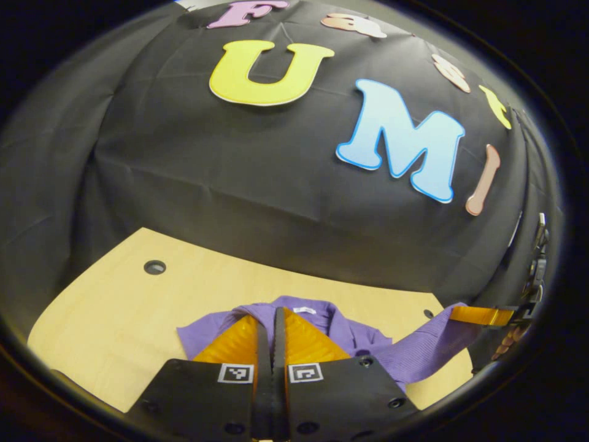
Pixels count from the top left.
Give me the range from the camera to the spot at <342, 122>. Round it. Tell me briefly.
The camera is 18 in from the spot at <342, 122>.
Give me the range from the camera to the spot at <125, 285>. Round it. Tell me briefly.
The camera is 12 in from the spot at <125, 285>.
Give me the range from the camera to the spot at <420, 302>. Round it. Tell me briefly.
The camera is 23 in from the spot at <420, 302>.
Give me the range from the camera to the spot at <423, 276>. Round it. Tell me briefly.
The camera is 25 in from the spot at <423, 276>.
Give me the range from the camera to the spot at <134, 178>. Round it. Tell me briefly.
The camera is 20 in from the spot at <134, 178>.
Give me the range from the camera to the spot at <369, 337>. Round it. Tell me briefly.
The camera is 15 in from the spot at <369, 337>.
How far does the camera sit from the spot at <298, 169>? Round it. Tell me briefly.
20 in from the camera.
